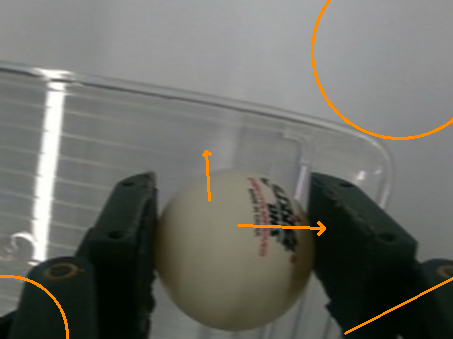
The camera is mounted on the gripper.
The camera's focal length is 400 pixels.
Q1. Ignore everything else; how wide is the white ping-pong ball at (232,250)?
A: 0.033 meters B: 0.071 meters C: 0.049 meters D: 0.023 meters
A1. A

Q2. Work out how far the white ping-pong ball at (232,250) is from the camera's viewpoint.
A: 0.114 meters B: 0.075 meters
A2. B

